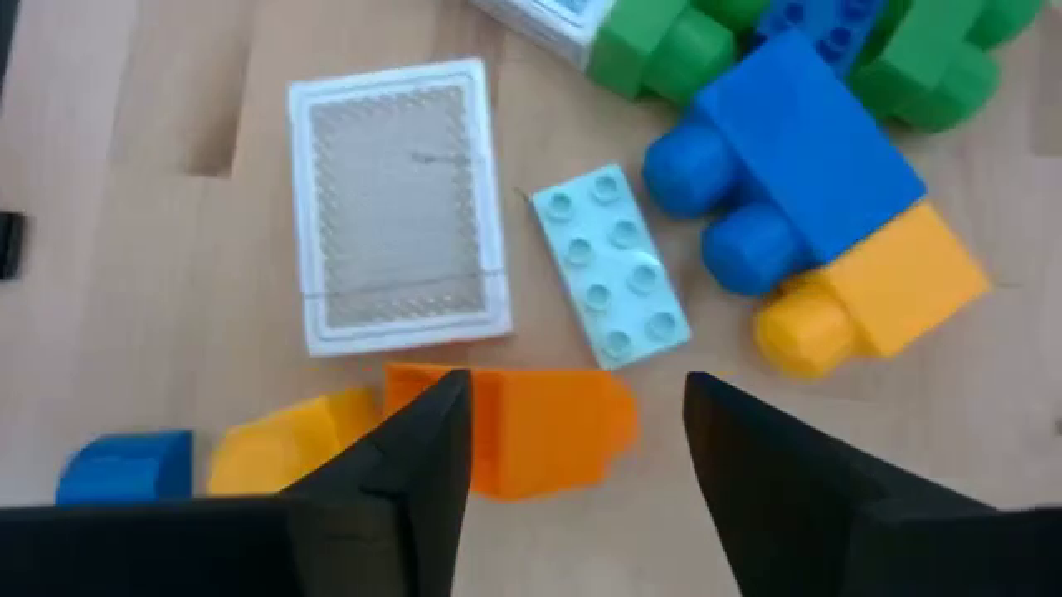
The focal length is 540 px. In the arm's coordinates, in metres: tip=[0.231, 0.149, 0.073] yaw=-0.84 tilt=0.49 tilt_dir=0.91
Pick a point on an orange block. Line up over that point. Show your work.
Orange block: pixel (540, 430)
Spot straight below the gripper: (586, 389)
Gap right in the image ≈ -0.012 m
Gap up in the image ≈ -0.010 m
Image right, in the arm's axes = (cos(yaw), sin(yaw)) = (cos(-0.84), sin(-0.84)) = (0.667, -0.745)
Image up, in the arm's axes = (-sin(yaw), cos(yaw)) = (0.745, 0.667)
Move = gap right × image right + gap up × image up = -0.012 × (0.667, -0.745) + (-0.010) × (0.745, 0.667) = (-0.015, 0.002) m
Goal = tip + move = (0.231, 0.149) + (-0.015, 0.002) = (0.216, 0.151) m
Distance to move = √((-0.015)² + 0.002²) = 0.015 m
Already lined up (within 0.02 m)? 0.015 < 0.02, so yes
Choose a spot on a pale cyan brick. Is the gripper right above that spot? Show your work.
Pale cyan brick: pixel (609, 267)
Spot straight below the gripper: (586, 389)
Gap right in the image ≈ 0.008 m
Gap up in the image ≈ 0.037 m
Image right, in the arm's axes = (cos(yaw), sin(yaw)) = (cos(-0.84), sin(-0.84)) = (0.667, -0.745)
Image up, in the arm's axes = (-sin(yaw), cos(yaw)) = (0.745, 0.667)
Move = gap right × image right + gap up × image up = 0.008 × (0.667, -0.745) + 0.037 × (0.745, 0.667) = (0.033, 0.019) m
Goal = tip + move = (0.231, 0.149) + (0.033, 0.019) = (0.264, 0.168) m
Distance to move = √(0.033² + 0.019²) = 0.038 m
Lined up (within 0.02 m)? 0.038 ≥ 0.02, so no
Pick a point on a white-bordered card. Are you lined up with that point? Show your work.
White-bordered card: pixel (400, 206)
Spot straight below the gripper: (586, 389)
Gap right in the image ≈ -0.058 m
Gap up in the image ≈ 0.056 m
Image right, in the arm's axes = (cos(yaw), sin(yaw)) = (cos(-0.84), sin(-0.84)) = (0.667, -0.745)
Image up, in the arm's axes = (-sin(yaw), cos(yaw)) = (0.745, 0.667)
Move = gap right × image right + gap up × image up = -0.058 × (0.667, -0.745) + 0.056 × (0.745, 0.667) = (0.003, 0.081) m
Goal = tip + move = (0.231, 0.149) + (0.003, 0.081) = (0.234, 0.230) m
Distance to move = √(0.003² + 0.081²) = 0.081 m
Lined up (within 0.02 m)? 0.081 ≥ 0.02, so no
